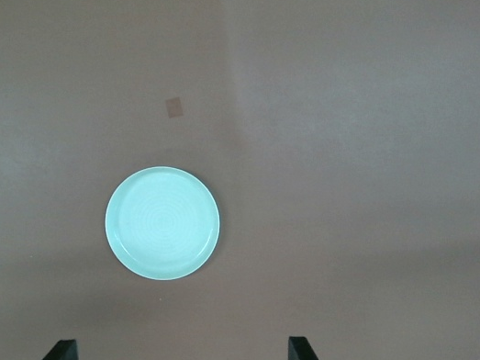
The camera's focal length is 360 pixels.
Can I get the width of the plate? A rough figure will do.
186 mm
